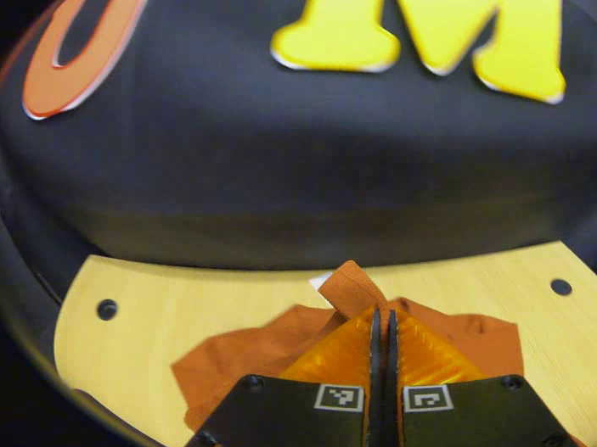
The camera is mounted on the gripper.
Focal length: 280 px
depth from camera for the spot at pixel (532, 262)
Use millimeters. roughly 359 mm
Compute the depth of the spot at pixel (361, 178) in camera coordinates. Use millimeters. roughly 300 mm
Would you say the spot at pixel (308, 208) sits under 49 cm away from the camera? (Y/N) Y
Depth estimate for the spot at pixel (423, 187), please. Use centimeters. roughly 30.4 cm
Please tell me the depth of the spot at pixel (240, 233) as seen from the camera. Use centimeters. roughly 38.4 cm
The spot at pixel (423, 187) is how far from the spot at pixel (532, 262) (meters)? roughly 0.310 m
